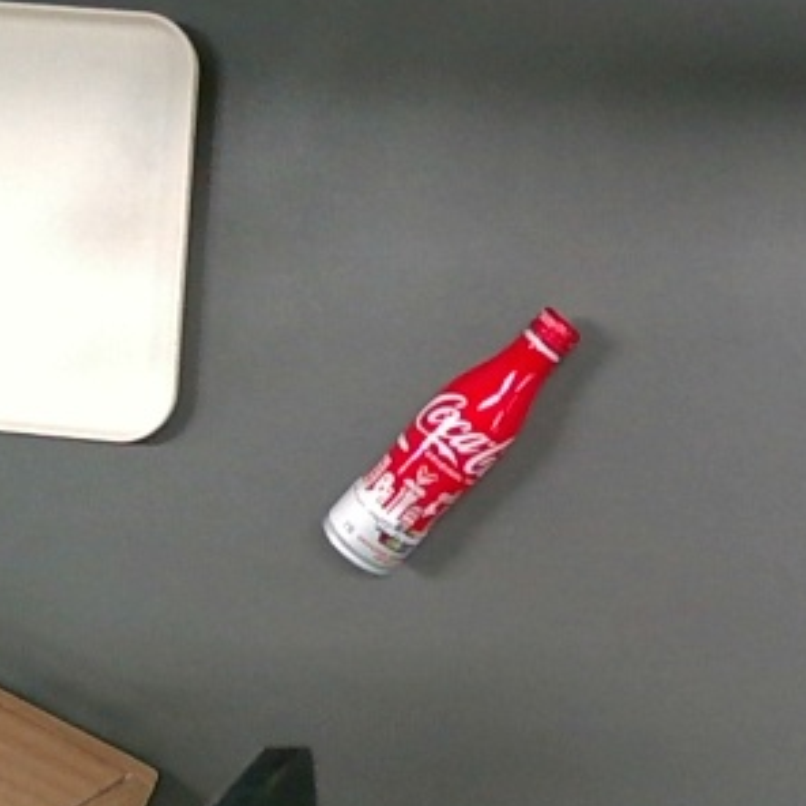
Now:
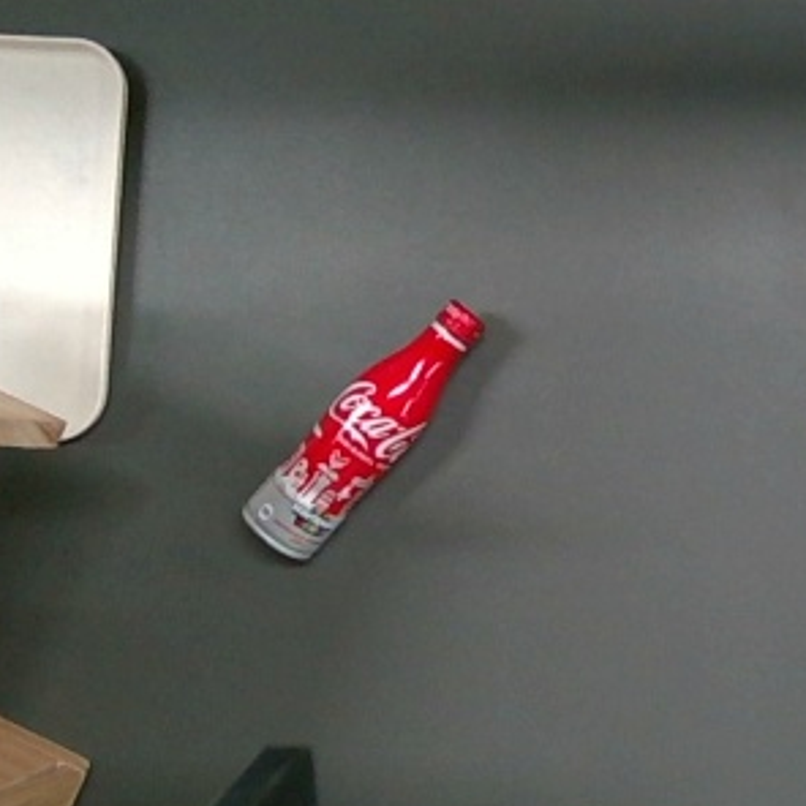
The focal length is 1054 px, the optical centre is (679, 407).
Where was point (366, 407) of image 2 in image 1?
[455, 420]
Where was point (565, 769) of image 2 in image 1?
[652, 796]
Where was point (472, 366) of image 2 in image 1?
[562, 376]
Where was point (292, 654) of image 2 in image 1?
[370, 671]
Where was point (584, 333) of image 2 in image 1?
[683, 344]
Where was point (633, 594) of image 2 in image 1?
[727, 620]
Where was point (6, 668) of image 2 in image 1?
[73, 676]
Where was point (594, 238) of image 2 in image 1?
[697, 243]
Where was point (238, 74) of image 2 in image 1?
[316, 55]
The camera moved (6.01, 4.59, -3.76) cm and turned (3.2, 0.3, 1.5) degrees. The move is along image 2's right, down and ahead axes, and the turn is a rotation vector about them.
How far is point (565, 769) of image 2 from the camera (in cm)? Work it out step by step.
Same point in image 1: (652, 796)
Lens distortion: small
Without the rotation = (652, 796) rotated by (-3.2, -0.3, -1.5) degrees = (657, 865)
Shift in y = 865 - 769 = 96 px
Pixels from centre = 865 - 407 = 458 px
Depth = (focal length × move down - pixels from centre × move ahead) / shift = (1054 × 4.59 - 458 × (-3.76)) / 96 = (4837.86 - (-1722.08)) / 96 = 6559.94 / 96 = 68.3 cm
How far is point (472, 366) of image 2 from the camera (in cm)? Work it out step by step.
Same point in image 1: (562, 376)
Lens distortion: small
Without the rotation = (562, 376) rotated by (-3.2, -0.3, -1.5) degrees = (556, 438)
Shift in x = 556 - 472 = 84 px
Pixels from centre = 556 - 679 = -123 px
Depth = (focal length × move right - pixels from centre × move ahead) / shift = (1054 × 6.01 - (-123) × (-3.76)) / 84 = (6334.54 - 462.48) / 84 = 5872.06 / 84 = 69.9 cm
